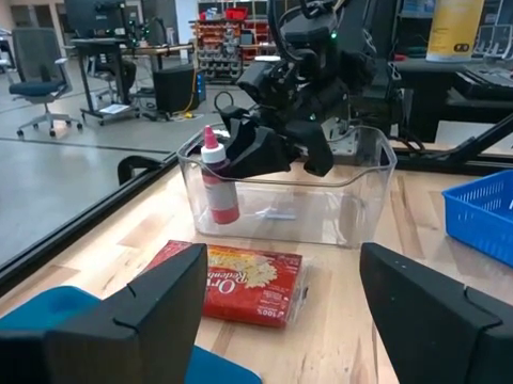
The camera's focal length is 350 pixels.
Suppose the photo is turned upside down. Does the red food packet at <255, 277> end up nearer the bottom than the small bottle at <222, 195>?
no
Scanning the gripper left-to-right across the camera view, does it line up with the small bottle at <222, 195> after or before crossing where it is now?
before
